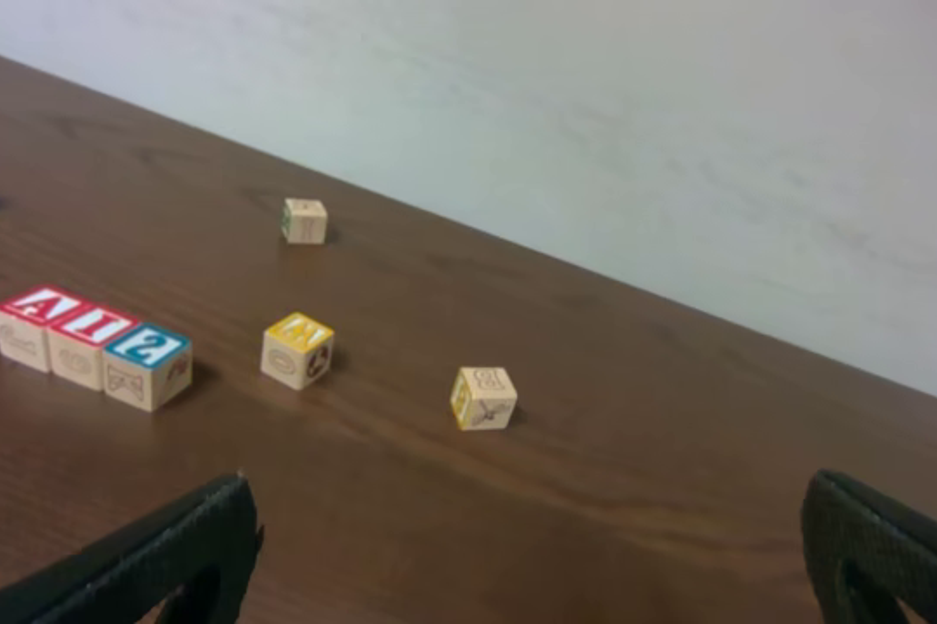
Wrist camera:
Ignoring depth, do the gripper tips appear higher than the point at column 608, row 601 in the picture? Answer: yes
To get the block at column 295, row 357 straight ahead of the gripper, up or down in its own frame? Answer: down
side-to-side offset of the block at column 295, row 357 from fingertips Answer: left 0.134 m
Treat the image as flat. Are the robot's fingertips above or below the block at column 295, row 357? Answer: below
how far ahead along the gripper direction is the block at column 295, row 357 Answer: 0.216 m
